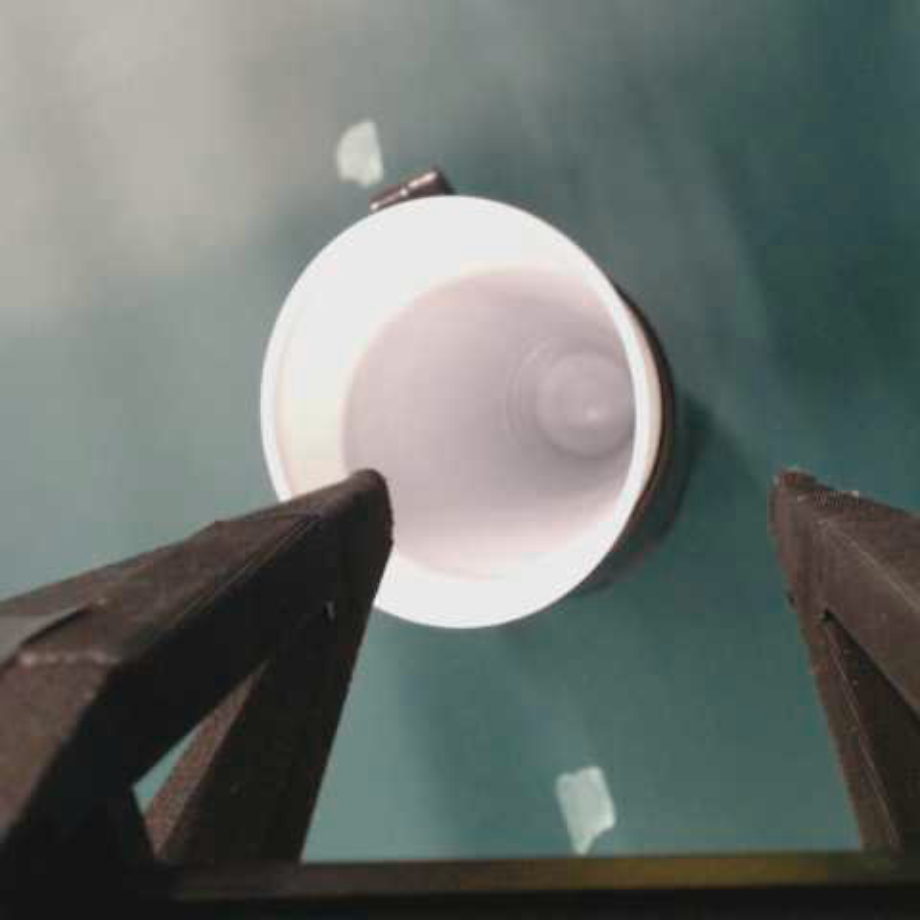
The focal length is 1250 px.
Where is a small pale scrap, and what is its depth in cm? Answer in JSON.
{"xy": [585, 800], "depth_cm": 31.2}
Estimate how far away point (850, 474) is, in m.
0.314
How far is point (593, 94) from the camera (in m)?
0.337
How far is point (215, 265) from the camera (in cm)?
34.5
